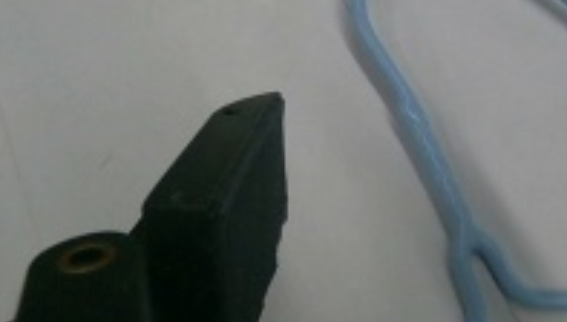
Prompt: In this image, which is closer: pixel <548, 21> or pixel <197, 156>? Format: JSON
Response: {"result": "pixel <197, 156>"}

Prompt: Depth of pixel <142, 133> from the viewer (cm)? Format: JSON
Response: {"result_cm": 16}

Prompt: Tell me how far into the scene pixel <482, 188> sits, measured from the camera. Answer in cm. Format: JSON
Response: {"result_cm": 15}

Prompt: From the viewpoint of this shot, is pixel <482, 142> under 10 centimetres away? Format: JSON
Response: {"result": false}

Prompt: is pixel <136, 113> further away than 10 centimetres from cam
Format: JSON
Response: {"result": true}

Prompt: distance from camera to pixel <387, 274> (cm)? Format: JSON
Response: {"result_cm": 14}

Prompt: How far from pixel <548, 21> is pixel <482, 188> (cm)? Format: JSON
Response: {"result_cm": 5}

